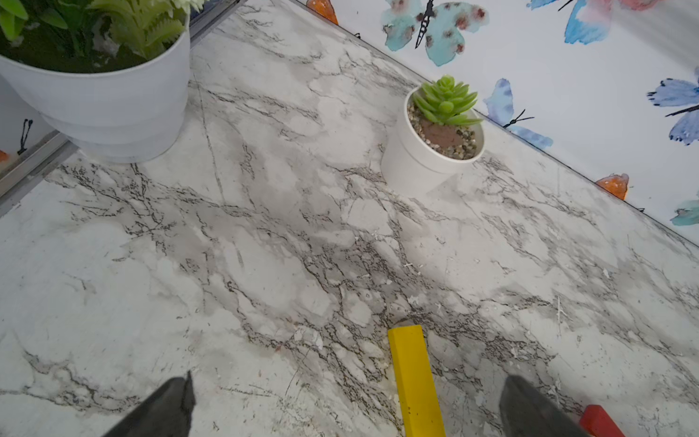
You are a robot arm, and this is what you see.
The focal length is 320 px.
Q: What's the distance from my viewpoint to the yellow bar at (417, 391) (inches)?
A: 10.8 in
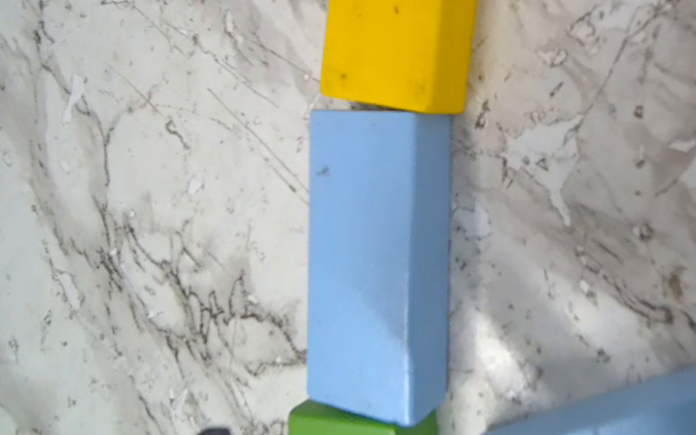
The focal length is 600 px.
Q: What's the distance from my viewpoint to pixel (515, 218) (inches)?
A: 4.9 in
